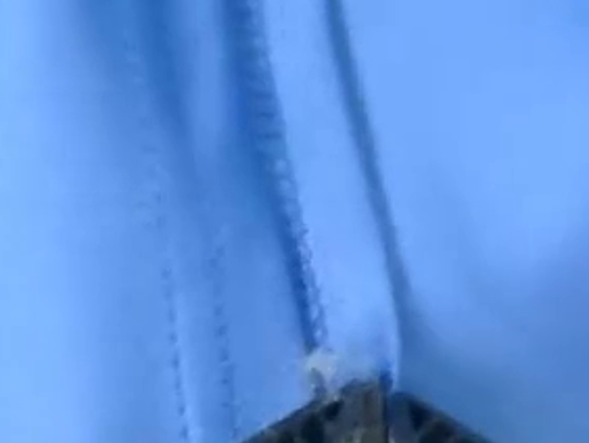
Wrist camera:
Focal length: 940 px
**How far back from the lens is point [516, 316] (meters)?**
0.137 meters

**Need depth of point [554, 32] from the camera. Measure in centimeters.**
12.9 centimeters

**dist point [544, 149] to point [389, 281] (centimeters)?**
3.0 centimeters

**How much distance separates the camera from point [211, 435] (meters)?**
0.145 meters

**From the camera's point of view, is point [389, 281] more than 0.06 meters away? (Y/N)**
Y

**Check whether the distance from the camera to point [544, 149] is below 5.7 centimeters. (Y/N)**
N

